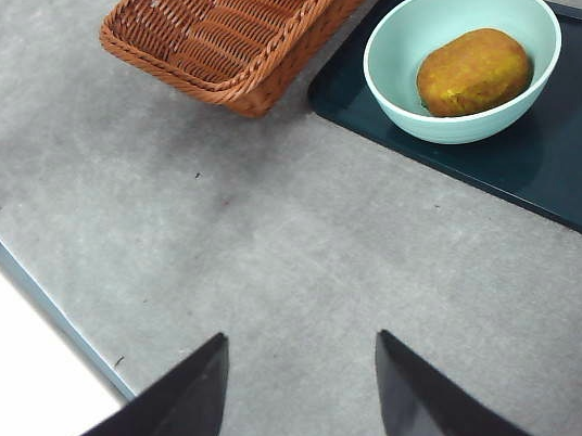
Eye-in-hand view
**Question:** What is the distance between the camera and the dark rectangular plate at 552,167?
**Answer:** 12.4 inches

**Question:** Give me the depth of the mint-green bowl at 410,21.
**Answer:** 13.9 inches

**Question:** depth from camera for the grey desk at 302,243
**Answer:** 13.7 inches

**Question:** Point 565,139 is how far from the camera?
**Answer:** 12.7 inches

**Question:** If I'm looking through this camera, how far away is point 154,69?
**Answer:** 15.5 inches

